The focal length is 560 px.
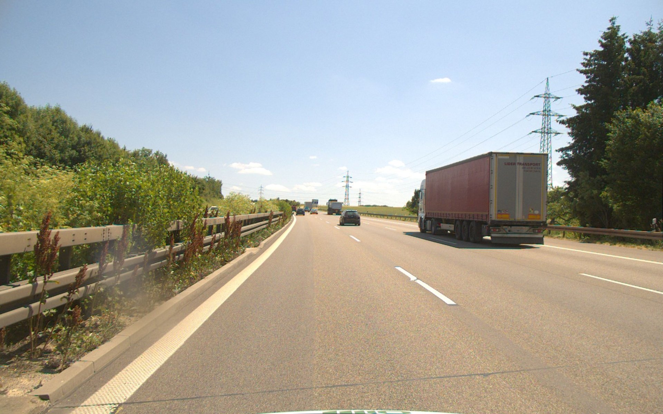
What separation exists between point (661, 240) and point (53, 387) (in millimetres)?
25593

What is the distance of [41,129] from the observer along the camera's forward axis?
62.1 metres

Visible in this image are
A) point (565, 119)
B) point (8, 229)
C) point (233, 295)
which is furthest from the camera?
point (565, 119)

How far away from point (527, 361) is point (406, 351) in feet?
4.18

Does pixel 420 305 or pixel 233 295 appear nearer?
pixel 420 305

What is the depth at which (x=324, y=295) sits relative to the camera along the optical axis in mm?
10038

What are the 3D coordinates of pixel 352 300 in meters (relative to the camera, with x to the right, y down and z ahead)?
(0.26, 1.59, 9.60)

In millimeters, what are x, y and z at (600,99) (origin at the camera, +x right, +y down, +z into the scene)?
(18188, -6854, 38474)

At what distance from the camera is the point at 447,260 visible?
17568mm

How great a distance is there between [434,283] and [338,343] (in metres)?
6.00

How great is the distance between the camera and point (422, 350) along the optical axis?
621 centimetres

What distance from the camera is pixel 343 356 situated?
5.92 meters

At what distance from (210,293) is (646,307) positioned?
7.50 m

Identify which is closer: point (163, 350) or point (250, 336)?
point (163, 350)

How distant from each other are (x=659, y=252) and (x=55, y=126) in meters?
61.0

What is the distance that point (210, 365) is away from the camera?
5574 mm

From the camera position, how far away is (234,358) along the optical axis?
5.77m

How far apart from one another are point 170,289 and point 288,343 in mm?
2884

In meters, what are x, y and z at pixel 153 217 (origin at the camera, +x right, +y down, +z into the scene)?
(-2.79, 0.21, 8.45)

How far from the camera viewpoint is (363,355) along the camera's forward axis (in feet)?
19.4

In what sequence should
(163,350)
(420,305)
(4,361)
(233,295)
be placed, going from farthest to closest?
(233,295)
(420,305)
(163,350)
(4,361)

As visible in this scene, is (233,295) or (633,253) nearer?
(233,295)

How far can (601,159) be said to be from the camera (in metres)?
37.0
